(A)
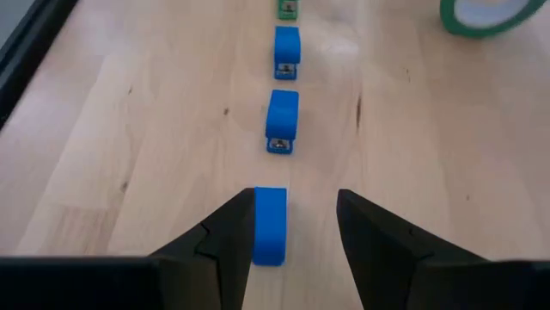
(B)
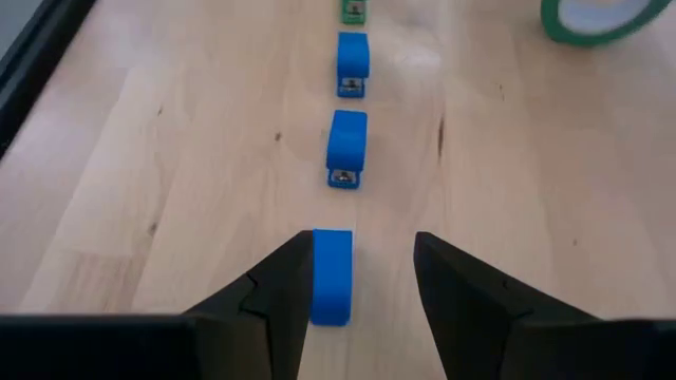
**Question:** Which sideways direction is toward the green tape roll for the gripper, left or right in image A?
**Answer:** right

